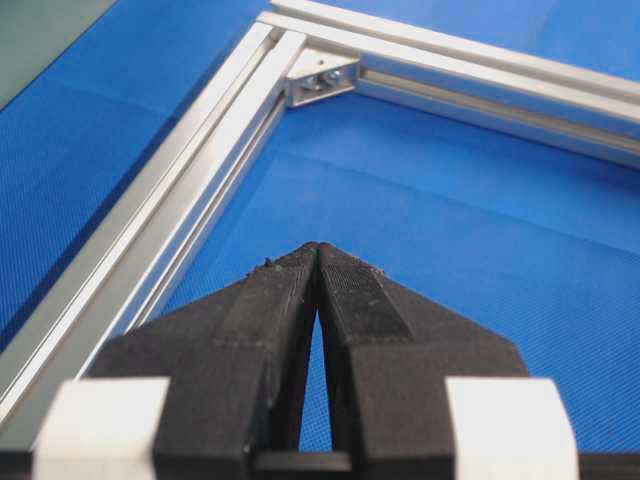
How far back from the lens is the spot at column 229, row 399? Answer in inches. About 2.6 in
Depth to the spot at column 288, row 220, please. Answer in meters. About 0.288 m
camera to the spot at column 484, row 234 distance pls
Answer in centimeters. About 28.7 cm
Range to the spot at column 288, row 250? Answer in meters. About 0.276 m
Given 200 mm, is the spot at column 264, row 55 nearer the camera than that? No
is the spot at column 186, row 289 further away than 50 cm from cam No
